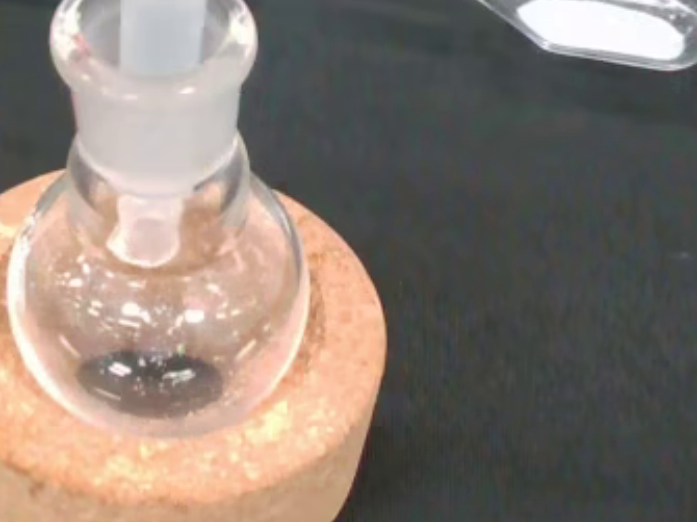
depth of the flask at (157,271)
Give it in cm. Round it.
Answer: 19cm
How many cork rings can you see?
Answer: There is one cork ring.
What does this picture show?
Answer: It shows a clear round-bottom glass flask resting in a cork ring on a dark surface, with part of a clear and white object at the top right.
Work out how far the spot at (614,169) is from the camera's viewpoint. Give it in cm. Round it.
Answer: 31cm
From the camera, how far is the spot at (92,471)? Give it in cm. Round it.
Answer: 18cm
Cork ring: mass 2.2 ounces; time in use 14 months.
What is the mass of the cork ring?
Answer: 2.2 ounces
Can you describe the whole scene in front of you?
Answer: A clear glass round-bottom flask sits in a tan cork ring on a dark surface, with a translucent whitish tube-like piece going down into its neck. At the top right, part of a clear, shiny object with a bright white area is visible, cut off by the edge of the picture. The rest of the dark surface looks mostly empty.
In the actual world, the spot at (440,48) is how far from the flask at (157,271)? Give it in cm. Round it.
Answer: 17cm
